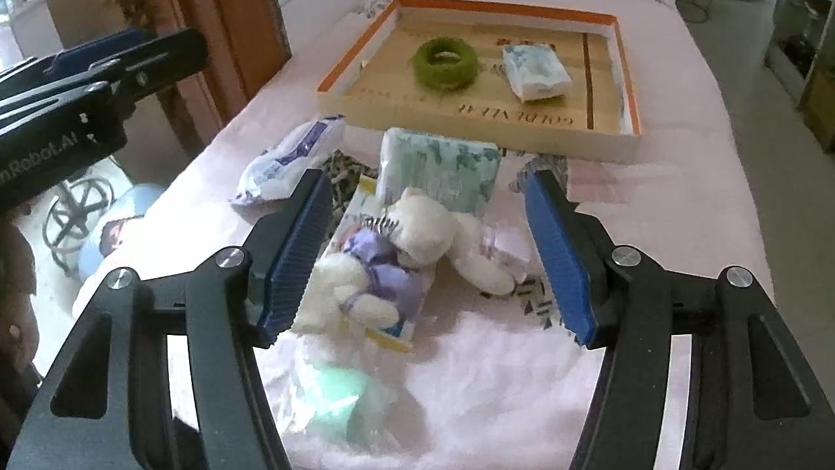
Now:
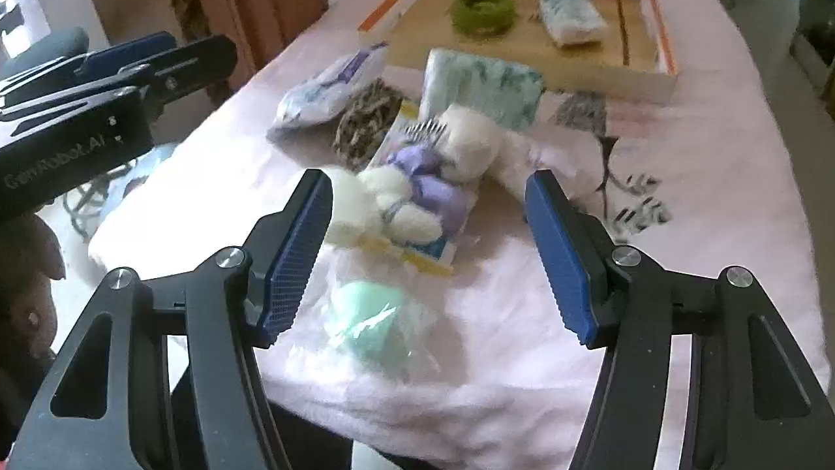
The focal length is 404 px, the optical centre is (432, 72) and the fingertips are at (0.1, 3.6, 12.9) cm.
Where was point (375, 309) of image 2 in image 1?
[338, 392]
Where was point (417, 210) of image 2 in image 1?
[374, 299]
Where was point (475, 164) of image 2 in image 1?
[429, 256]
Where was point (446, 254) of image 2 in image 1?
[405, 332]
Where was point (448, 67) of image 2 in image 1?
[403, 150]
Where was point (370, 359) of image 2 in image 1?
[336, 439]
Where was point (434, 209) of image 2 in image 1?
[391, 297]
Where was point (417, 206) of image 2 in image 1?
[374, 295]
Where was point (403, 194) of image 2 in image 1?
[359, 286]
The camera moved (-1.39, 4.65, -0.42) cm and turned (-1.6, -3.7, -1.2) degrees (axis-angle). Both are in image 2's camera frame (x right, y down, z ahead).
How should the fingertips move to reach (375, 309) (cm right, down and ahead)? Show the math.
In image 1: (338, 392)
Lens distortion: too large to triangulate
Depth: about 16.1 cm
Right of the camera: about -2.6 cm
Down from the camera: about 10.8 cm
From the fingertips = (right, down, depth) - fingertips = (-2.6, 10.8, 16.1) - (0.1, 3.6, 12.9) = (-2.7, 7.2, 3.2) cm
Between the fingers? no
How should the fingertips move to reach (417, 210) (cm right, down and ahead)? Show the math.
In image 1: (374, 299)
Lens distortion: too large to triangulate
Depth: about 20.0 cm
Right of the camera: about -0.7 cm
Down from the camera: about 7.1 cm
From the fingertips = (right, down, depth) - fingertips = (-0.7, 7.1, 20.0) - (0.1, 3.6, 12.9) = (-0.8, 3.5, 7.1) cm
Between the fingers? no
